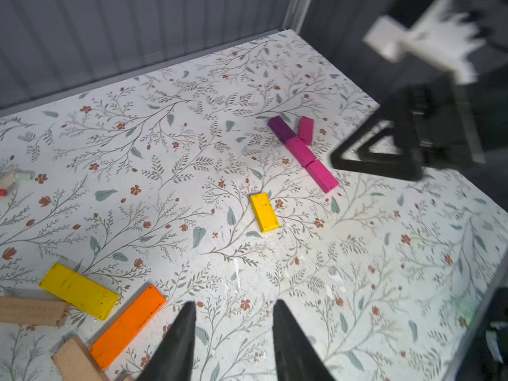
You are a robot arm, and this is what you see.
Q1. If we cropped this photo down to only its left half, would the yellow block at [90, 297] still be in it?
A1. Yes.

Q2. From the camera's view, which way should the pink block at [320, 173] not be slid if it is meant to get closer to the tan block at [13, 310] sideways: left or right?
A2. Right.

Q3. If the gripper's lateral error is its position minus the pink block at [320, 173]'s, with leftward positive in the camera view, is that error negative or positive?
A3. Positive.

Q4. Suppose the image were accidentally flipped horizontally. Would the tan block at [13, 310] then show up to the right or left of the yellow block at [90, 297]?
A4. Right.

